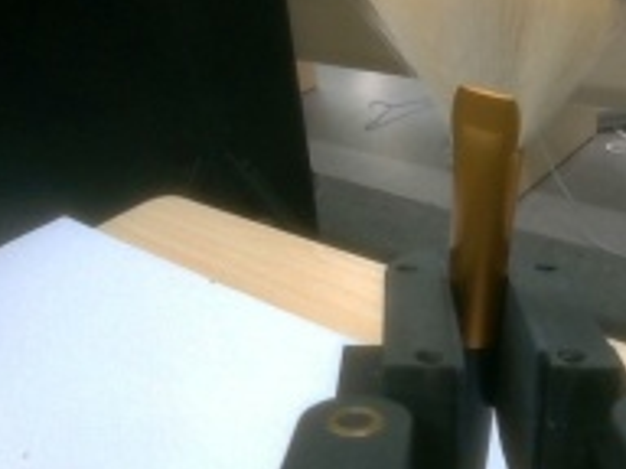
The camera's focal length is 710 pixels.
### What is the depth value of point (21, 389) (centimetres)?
44.0 centimetres.

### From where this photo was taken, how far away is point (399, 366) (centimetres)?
It's about 7.6 centimetres away.

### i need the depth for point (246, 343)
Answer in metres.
Approximately 0.442 metres.

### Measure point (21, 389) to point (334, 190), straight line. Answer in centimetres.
Approximately 176.6 centimetres.

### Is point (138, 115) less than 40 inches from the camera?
No

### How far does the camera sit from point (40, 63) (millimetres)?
The depth is 1174 millimetres.

